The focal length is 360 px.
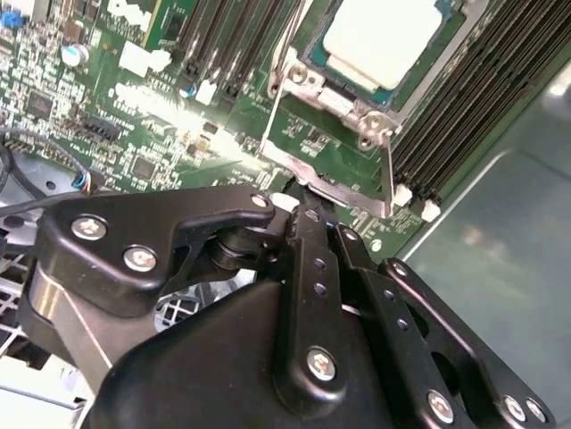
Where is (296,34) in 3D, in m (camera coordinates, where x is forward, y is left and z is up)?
(0.163, -0.006, 0.083)

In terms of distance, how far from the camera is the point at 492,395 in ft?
0.262

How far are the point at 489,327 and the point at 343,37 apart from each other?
0.143 meters

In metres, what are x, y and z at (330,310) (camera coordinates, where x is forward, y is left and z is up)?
(0.077, -0.010, -0.021)

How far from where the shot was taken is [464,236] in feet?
0.618

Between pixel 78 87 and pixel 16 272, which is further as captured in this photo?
pixel 16 272

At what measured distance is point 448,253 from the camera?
19.3 centimetres

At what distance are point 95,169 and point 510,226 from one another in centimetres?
21.7

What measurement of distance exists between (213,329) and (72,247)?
0.030 m

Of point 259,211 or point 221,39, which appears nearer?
point 259,211

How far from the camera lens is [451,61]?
171 mm

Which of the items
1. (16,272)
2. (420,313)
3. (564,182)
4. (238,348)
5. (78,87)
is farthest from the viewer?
(16,272)

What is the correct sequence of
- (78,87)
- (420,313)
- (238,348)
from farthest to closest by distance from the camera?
(78,87) → (420,313) → (238,348)

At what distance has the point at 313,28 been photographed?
161mm

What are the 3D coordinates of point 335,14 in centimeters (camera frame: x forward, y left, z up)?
(15.6, -2.3, 8.8)

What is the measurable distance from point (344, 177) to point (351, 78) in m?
0.056

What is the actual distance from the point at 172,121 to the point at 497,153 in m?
0.176

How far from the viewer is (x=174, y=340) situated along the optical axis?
61 mm

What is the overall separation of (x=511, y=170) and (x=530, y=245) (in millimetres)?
46

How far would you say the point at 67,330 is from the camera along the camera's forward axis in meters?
0.067

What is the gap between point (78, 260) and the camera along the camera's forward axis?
6.4 cm

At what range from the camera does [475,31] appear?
0.166 m

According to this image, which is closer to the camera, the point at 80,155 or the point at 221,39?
the point at 221,39
